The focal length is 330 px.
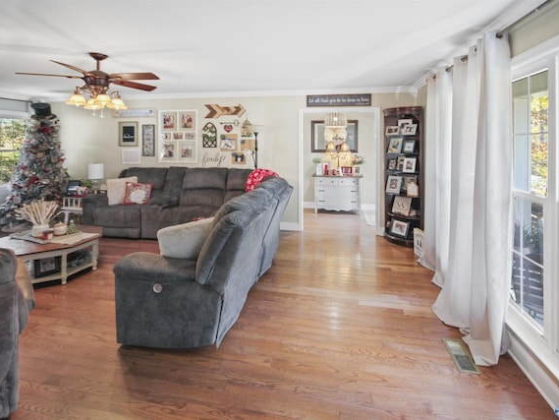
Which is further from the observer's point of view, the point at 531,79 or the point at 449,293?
the point at 449,293

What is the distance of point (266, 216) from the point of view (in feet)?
8.59

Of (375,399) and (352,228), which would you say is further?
(352,228)

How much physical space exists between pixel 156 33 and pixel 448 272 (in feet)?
10.9

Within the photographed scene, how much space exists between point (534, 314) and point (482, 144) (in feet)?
3.97

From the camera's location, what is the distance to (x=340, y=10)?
2.48m

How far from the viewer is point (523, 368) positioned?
6.66ft

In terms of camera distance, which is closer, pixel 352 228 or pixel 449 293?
pixel 449 293

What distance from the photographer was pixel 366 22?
2694 mm

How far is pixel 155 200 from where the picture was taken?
551 cm

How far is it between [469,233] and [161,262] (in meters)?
2.35

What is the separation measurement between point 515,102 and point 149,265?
2.83 meters

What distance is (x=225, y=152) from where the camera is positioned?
19.8 feet

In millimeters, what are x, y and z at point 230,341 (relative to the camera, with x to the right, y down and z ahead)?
(-350, 938, 2346)

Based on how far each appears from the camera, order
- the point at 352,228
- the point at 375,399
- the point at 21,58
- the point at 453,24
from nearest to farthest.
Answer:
the point at 375,399 → the point at 453,24 → the point at 21,58 → the point at 352,228

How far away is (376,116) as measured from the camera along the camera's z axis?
18.0 feet

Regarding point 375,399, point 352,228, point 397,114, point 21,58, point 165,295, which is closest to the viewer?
point 375,399

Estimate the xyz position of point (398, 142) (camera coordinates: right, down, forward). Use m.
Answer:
(1.77, -1.01, 4.91)

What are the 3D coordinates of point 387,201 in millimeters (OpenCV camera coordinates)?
(1714, -140, 5220)

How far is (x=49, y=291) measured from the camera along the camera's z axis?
3192mm

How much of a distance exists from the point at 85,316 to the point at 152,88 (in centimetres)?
262

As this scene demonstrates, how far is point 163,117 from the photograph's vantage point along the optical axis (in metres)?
6.18

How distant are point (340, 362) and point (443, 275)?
5.92 ft
